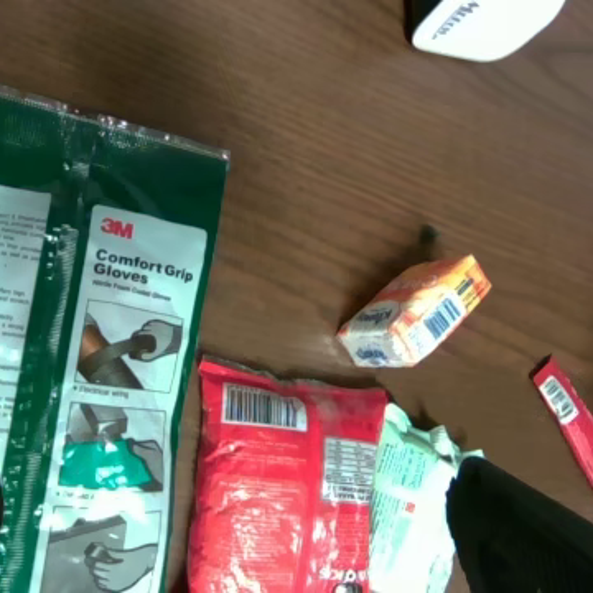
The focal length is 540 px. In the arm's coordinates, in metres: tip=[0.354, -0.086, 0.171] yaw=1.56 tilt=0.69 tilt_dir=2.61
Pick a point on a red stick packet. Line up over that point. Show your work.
Red stick packet: pixel (592, 452)
Spot straight below the gripper: (78, 412)
Gap right in the image: about 0.358 m
Gap up in the image: about -0.035 m
Image right, in the arm's axes = (cos(yaw), sin(yaw)) = (cos(1.56), sin(1.56)) = (0.011, 1.000)
Image up, in the arm's axes = (-sin(yaw), cos(yaw)) = (-1.000, 0.011)
Move = gap right * image right + gap up * image up = 0.358 * (0.011, 1.000) + (-0.035) * (-1.000, 0.011) = (0.039, 0.358) m
Goal = tip + move = (0.354, -0.086) + (0.039, 0.358) = (0.393, 0.272) m
Distance to move = sqrt(0.039^2 + 0.358^2) = 0.360 m
Lined up to begin with (within 0.02 m)? 0.360 >= 0.02, so no
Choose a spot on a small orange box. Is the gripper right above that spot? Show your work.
Small orange box: pixel (424, 303)
Spot straight below the gripper: (78, 412)
Gap right in the image: about 0.168 m
Gap up in the image: about 0.056 m
Image right, in the arm's axes = (cos(yaw), sin(yaw)) = (cos(1.56), sin(1.56)) = (0.011, 1.000)
Image up, in the arm's axes = (-sin(yaw), cos(yaw)) = (-1.000, 0.011)
Move = gap right * image right + gap up * image up = 0.168 * (0.011, 1.000) + 0.056 * (-1.000, 0.011) = (-0.054, 0.169) m
Goal = tip + move = (0.354, -0.086) + (-0.054, 0.169) = (0.300, 0.083) m
Distance to move = sqrt((-0.054)^2 + 0.169^2) = 0.177 m
Lined up (within 0.02 m)? 0.177 >= 0.02, so no
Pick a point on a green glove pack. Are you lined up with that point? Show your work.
Green glove pack: pixel (70, 213)
Spot straight below the gripper: (78, 412)
Gap right in the image: about -0.008 m
Gap up in the image: about 0.093 m
Image right, in the arm's axes = (cos(yaw), sin(yaw)) = (cos(1.56), sin(1.56)) = (0.011, 1.000)
Image up, in the arm's axes = (-sin(yaw), cos(yaw)) = (-1.000, 0.011)
Move = gap right * image right + gap up * image up = -0.008 * (0.011, 1.000) + 0.093 * (-1.000, 0.011) = (-0.093, -0.007) m
Goal = tip + move = (0.354, -0.086) + (-0.093, -0.007) = (0.261, -0.093) m
Distance to move = sqrt((-0.093)^2 + (-0.007)^2) = 0.093 m
Lined up (within 0.02 m)? 0.093 >= 0.02, so no
